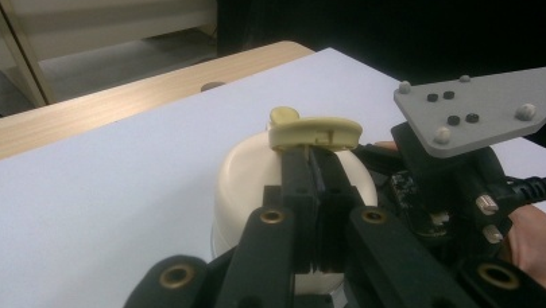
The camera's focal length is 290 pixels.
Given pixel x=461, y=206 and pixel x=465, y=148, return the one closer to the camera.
Of pixel x=461, y=206 and pixel x=465, y=148, the shallower in depth is pixel x=465, y=148.
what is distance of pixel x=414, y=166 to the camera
From the lens, pixel x=414, y=166 is about 121 millimeters away.
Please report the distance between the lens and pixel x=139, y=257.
In this image, the depth of pixel x=139, y=257 is roughly 221 millimeters.
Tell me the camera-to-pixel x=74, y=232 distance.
Pixel x=74, y=232 has a depth from the camera of 230 millimeters.
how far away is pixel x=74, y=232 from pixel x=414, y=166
Measured point to point, pixel x=414, y=166 and pixel x=74, y=232 are 246 millimeters apart.
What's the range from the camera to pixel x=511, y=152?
The z-distance from the camera to pixel x=511, y=152 is 377 millimeters.
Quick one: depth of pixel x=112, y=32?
Along the camera's viewing axis, pixel x=112, y=32 is 1295 millimeters out.
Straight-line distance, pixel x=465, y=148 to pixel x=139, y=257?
Pixel x=139, y=257 lies at a distance from pixel x=465, y=148 of about 222 millimeters.
